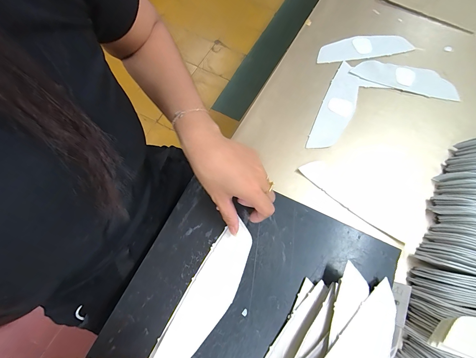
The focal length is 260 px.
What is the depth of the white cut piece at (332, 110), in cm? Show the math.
Opposite edges: (346, 62), (308, 148)
Physical size ≈ 16.5 cm
Apparent size = √((346 - 308)² + (148 - 62)²) = 94 px
Depth = focal length · physical size / apparent size = 260 · 16.5 / 94 = 45.6 cm
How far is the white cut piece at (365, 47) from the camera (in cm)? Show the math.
Opposite edges: (317, 56), (413, 45)
Physical size ≈ 18.9 cm
Apparent size = √((413 - 317)² + (56 - 45)²) = 97 px
Depth = focal length · physical size / apparent size = 260 · 18.9 / 97 = 50.7 cm
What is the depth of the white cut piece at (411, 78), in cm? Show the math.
Opposite edges: (349, 71), (459, 97)
Physical size ≈ 20.8 cm
Apparent size = √((459 - 349)² + (97 - 71)²) = 113 px
Depth = focal length · physical size / apparent size = 260 · 20.8 / 113 = 47.9 cm
